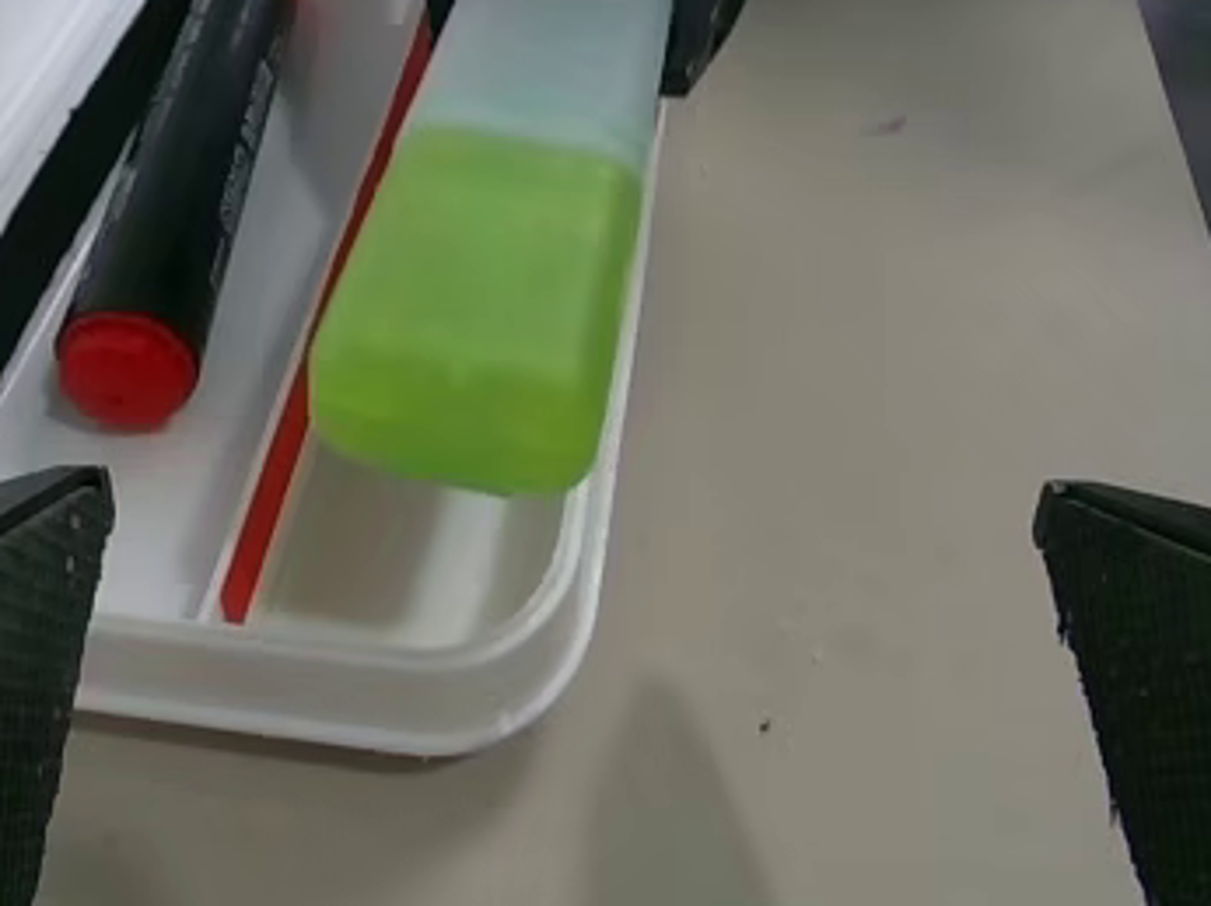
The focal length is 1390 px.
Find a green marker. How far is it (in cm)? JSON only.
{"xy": [505, 190], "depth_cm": 14.0}
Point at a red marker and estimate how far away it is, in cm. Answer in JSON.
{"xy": [176, 152], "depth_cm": 20.1}
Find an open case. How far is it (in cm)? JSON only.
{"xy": [414, 641], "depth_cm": 16.4}
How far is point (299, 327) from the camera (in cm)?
20.2
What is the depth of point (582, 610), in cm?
15.9
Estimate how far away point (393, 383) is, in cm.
12.9
